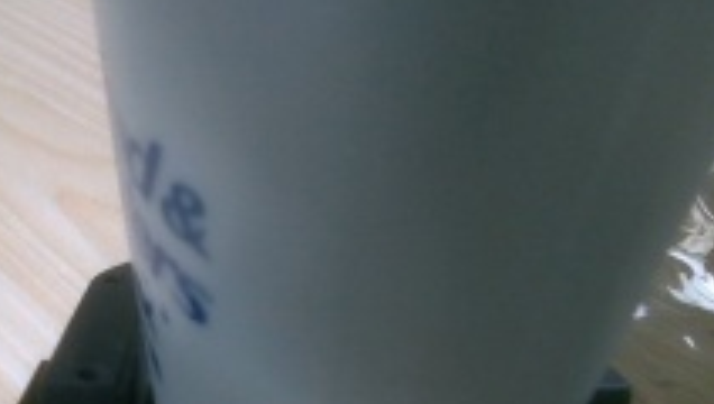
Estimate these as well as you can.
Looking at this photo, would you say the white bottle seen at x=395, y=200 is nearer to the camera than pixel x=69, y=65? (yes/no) yes
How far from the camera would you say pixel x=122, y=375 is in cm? about 7.2 cm
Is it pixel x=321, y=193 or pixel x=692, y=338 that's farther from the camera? pixel x=692, y=338
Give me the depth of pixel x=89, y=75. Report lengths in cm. about 27.0 cm
